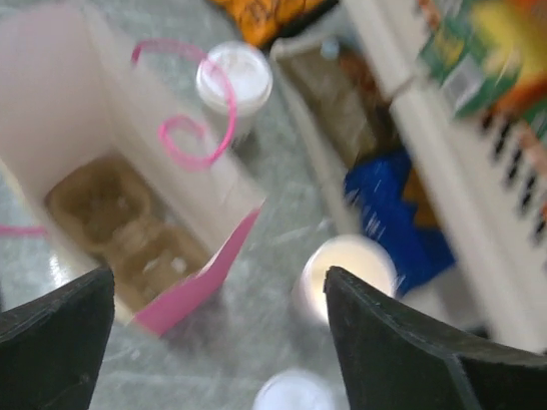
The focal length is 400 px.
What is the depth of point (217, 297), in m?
0.491
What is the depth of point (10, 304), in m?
0.463
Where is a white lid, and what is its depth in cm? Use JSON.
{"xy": [294, 407], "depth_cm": 45.3}
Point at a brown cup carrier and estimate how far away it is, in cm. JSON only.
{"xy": [102, 205], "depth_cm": 49.8}
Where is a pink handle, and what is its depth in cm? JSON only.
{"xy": [189, 51], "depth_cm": 59.5}
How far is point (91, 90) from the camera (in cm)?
36.4
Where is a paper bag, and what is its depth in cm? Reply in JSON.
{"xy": [53, 86], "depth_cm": 32.9}
